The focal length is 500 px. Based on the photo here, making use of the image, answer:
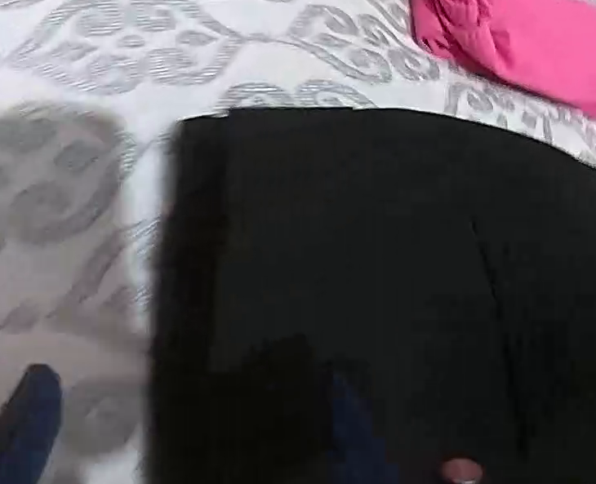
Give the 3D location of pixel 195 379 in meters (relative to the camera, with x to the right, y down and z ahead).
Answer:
(-0.031, 0.043, 0.150)

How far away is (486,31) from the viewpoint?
31.9cm

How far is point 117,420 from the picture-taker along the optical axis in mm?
145

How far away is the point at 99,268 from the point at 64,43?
0.113 metres

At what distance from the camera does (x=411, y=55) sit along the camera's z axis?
0.299 meters

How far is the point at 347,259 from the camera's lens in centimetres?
17.3

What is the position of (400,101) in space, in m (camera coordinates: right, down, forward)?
(0.059, -0.077, 0.268)

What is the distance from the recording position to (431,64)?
11.94 inches

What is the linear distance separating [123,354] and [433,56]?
0.893 feet

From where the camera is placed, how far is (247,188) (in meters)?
0.178

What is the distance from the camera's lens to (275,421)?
14.0 cm

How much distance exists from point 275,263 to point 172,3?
0.158m

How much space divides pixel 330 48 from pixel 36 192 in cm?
17.6

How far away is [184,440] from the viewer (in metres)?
0.141

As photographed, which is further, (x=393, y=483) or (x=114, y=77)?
(x=114, y=77)

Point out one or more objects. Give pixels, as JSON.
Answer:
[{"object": "black pants", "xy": [420, 353]}]

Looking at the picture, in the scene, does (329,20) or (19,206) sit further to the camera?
(329,20)

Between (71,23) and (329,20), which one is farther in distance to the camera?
(329,20)
